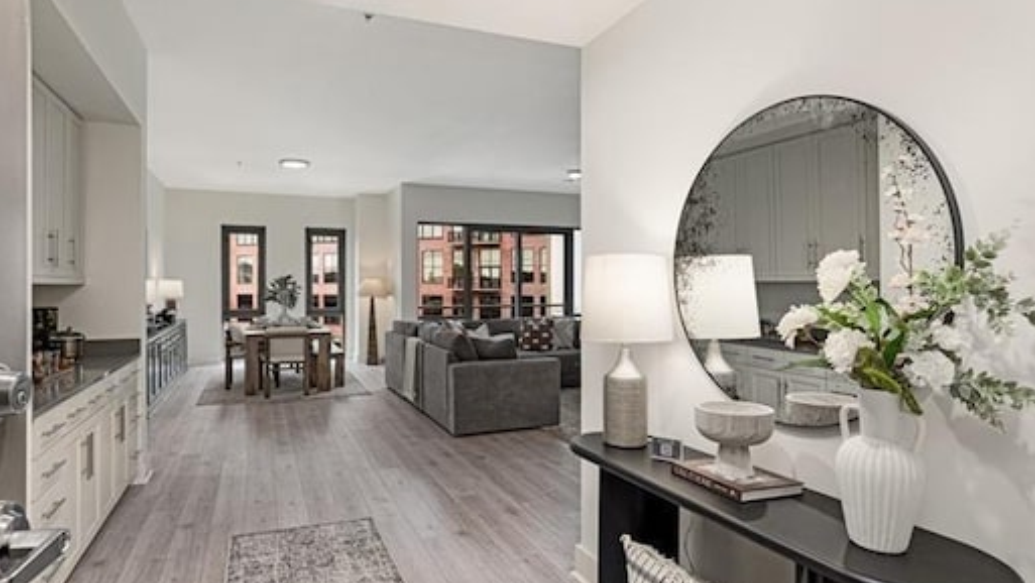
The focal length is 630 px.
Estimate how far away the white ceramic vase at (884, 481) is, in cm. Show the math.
Edges: (880, 391), (877, 553)
Physical span ~ 32.9 cm
Span in pixels = sqrt((880 - 877)**2 + (553 - 391)**2) = 162 px
Depth = focal length * physical span / span in pixels = 630 * 32.9 / 162 = 127.9 cm
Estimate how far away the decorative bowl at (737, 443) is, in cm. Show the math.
Edges: (694, 424), (775, 424)
Physical span ~ 21.7 cm
Span in pixels = 775 - 694 = 81 px
Depth = focal length * physical span / span in pixels = 630 * 21.7 / 81 = 168.8 cm
